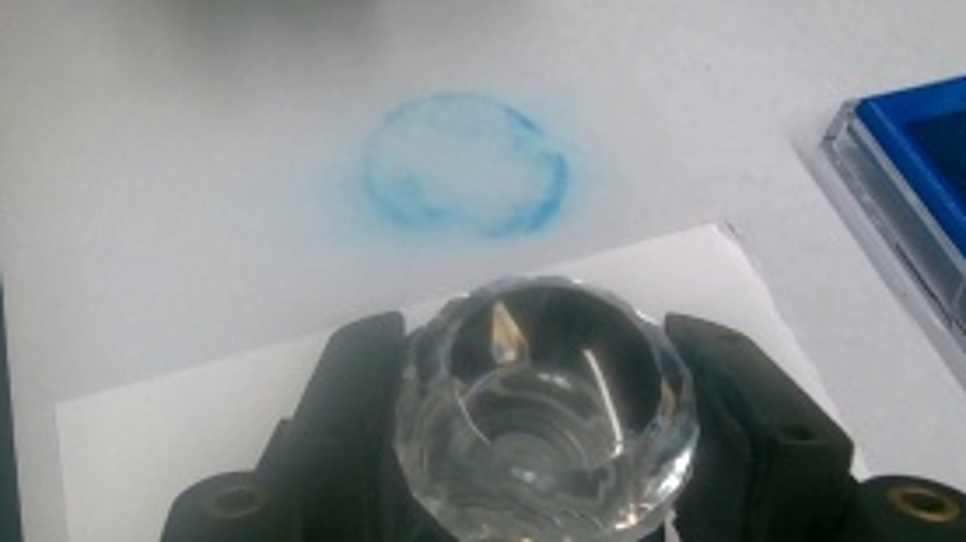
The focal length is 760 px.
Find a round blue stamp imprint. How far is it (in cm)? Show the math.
Location: (463, 162)
Opposite edges: (369, 154), (568, 173)
Span in the image = √((568 - 369)² + (173 - 154)²) = 200 px
Physical span ≈ 4.8 cm
Depth = focal length · physical span / span in the image = 760 · 4.8 / 200 = 18.2 cm
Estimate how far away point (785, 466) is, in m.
0.074
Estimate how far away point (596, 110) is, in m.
0.194
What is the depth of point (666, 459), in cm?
8.4
